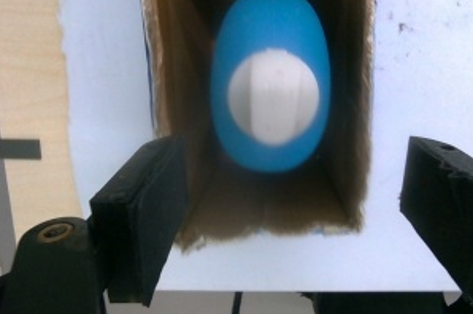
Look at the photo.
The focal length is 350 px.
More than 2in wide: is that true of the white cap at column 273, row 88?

no

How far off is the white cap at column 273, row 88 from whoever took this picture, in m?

0.116m

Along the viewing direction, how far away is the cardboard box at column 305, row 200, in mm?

190mm

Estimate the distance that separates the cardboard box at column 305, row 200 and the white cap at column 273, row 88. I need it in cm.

9.3cm

